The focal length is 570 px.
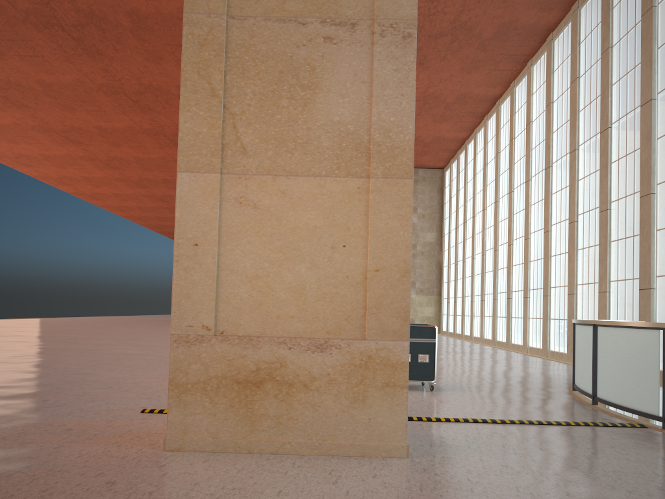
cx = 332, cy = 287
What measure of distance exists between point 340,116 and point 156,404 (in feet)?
20.7

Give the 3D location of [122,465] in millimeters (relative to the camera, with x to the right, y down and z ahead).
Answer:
(-2364, 2006, 6467)

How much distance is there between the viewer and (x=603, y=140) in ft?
81.8

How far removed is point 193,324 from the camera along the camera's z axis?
7263mm

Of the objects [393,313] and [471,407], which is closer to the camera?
[393,313]

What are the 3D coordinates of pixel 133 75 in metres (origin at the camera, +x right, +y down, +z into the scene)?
(-13.52, -14.35, 39.02)

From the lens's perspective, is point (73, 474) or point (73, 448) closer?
point (73, 474)

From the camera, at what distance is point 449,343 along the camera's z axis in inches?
1398

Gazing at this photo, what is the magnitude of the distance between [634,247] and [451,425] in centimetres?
1672

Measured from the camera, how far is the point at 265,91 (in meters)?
7.42

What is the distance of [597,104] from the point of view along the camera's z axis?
25.9m

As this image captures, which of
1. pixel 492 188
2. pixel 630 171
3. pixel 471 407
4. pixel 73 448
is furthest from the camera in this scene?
pixel 492 188

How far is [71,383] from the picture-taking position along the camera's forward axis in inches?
512

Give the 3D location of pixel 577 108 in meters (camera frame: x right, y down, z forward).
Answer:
(11.85, -8.64, 27.84)

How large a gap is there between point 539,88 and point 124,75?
2693 centimetres

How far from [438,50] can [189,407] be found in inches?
1256

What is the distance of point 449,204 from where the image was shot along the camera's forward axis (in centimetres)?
5797

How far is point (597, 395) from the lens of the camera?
1185cm

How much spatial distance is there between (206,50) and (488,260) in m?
38.4

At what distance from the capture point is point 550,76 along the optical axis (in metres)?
31.4

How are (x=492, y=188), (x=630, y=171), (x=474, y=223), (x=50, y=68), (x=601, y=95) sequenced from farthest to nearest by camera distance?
(x=474, y=223) → (x=492, y=188) → (x=50, y=68) → (x=601, y=95) → (x=630, y=171)

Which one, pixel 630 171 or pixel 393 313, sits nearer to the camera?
pixel 393 313

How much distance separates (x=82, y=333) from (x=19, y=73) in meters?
19.2
